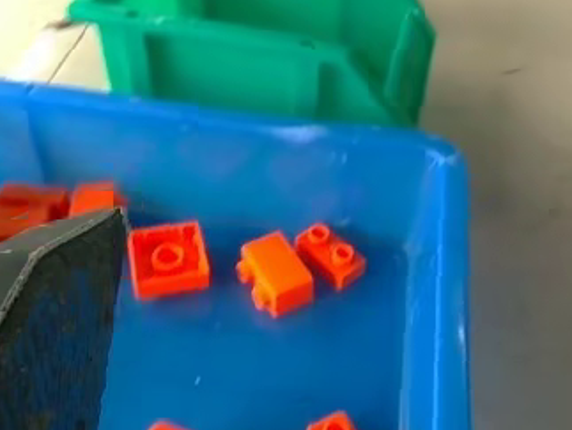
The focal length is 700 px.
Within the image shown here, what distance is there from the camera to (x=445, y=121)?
1.247 ft

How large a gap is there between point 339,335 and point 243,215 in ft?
0.233

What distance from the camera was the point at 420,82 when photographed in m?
0.352

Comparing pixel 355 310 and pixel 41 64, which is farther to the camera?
pixel 41 64

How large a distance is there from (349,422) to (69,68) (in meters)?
0.274

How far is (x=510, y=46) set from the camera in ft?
1.430

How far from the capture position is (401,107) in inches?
12.67

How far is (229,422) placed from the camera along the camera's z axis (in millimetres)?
250

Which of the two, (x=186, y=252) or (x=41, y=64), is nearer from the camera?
(x=186, y=252)

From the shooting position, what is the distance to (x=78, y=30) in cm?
43.8

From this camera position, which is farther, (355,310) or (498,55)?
(498,55)

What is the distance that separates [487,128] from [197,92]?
0.518 ft

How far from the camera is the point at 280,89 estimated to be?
31.4 centimetres

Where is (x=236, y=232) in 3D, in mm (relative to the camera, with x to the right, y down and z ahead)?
(-21, 8, 311)

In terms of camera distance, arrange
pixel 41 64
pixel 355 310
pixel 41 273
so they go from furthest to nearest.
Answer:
pixel 41 64
pixel 355 310
pixel 41 273

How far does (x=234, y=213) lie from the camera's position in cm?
31.1

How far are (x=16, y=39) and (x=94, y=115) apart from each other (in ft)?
0.574

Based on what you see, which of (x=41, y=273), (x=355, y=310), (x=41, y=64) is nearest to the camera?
(x=41, y=273)

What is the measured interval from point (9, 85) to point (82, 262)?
236 mm

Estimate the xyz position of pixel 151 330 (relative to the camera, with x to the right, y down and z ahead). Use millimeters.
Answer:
(-52, 45, 278)

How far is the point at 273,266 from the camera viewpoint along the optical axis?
0.922 ft

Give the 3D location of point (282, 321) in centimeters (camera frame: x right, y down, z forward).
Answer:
(-0.1, 4.2, 28.0)

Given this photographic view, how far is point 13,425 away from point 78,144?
0.251m
